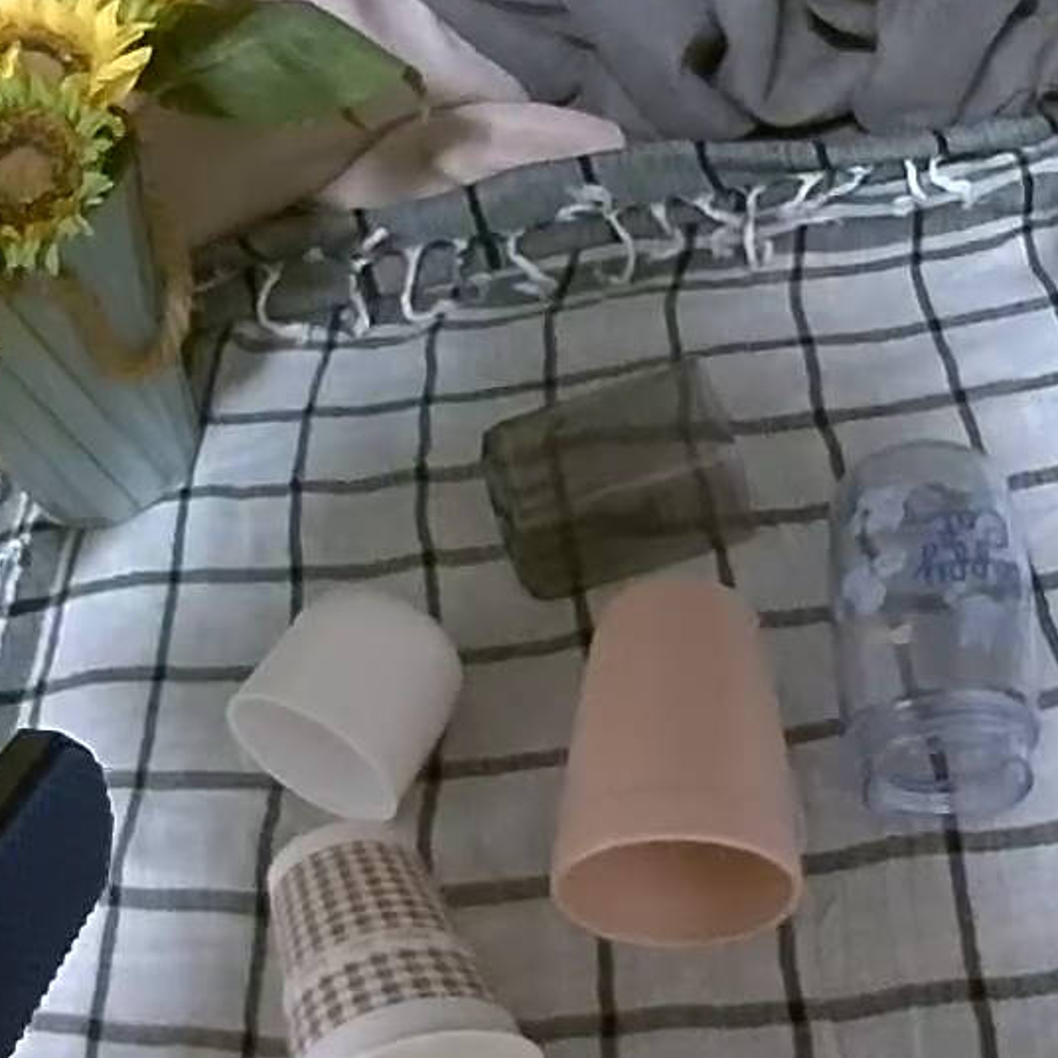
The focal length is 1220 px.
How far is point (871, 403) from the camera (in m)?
0.537
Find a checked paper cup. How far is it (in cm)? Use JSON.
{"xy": [391, 989], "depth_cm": 30.2}
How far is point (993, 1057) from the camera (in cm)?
31.5
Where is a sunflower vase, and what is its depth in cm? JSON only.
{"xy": [85, 377], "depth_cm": 49.8}
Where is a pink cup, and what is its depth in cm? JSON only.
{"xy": [678, 792], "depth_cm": 33.5}
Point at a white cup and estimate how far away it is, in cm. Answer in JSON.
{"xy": [352, 703], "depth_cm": 38.8}
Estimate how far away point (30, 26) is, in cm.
42.7
